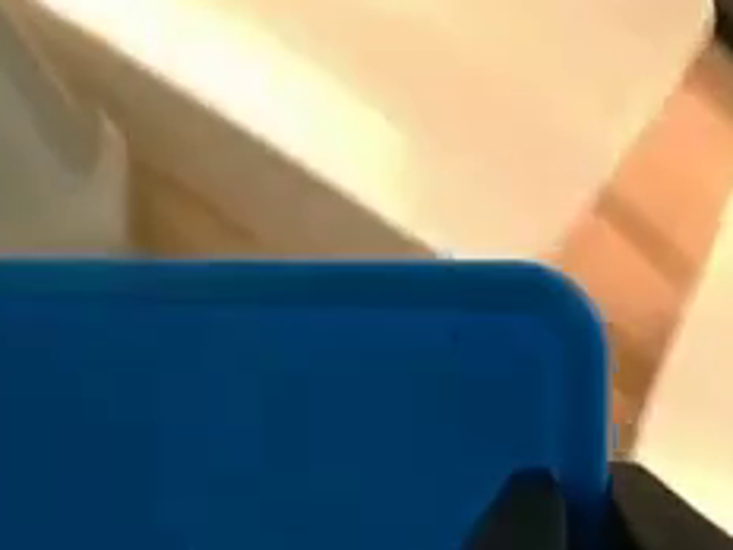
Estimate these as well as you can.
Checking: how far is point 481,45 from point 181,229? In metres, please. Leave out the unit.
0.138
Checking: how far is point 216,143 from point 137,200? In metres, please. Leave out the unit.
0.069
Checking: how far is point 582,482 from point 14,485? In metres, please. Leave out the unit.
0.094
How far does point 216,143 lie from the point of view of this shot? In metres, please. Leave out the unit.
0.312
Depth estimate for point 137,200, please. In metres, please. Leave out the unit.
0.370
